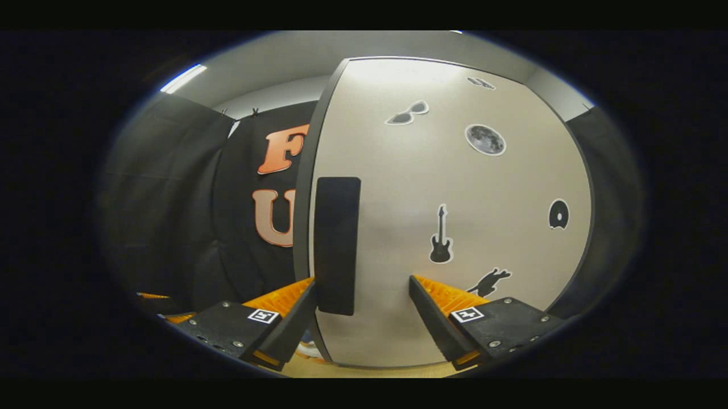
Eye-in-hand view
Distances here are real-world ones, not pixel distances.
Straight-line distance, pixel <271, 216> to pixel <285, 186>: 170 millimetres.
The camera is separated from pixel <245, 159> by 753 millimetres.
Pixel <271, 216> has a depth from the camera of 719 millimetres.
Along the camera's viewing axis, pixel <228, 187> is 730 millimetres out.
